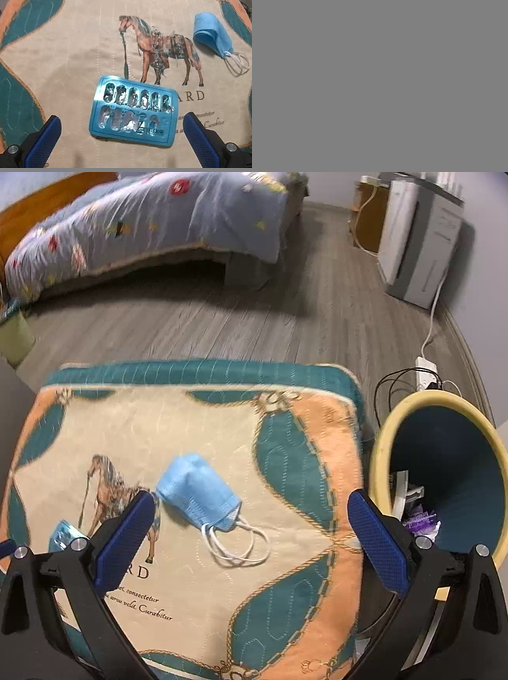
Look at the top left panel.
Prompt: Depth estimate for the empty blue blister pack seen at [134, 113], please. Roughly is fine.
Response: About 16 centimeters.

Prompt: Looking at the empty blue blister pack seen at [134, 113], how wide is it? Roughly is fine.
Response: About 7 centimeters.

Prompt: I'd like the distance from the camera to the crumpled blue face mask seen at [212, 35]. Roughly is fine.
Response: About 19 centimeters.

